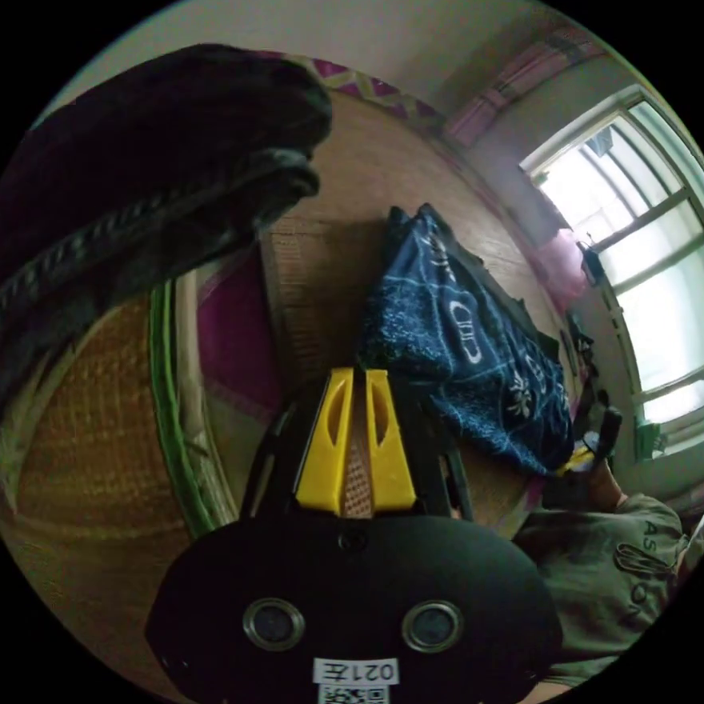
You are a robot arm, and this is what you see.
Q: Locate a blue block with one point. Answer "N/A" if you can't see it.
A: N/A
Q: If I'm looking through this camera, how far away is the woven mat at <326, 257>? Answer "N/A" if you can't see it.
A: 31.0 centimetres
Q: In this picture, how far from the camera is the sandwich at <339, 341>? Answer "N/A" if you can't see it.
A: N/A
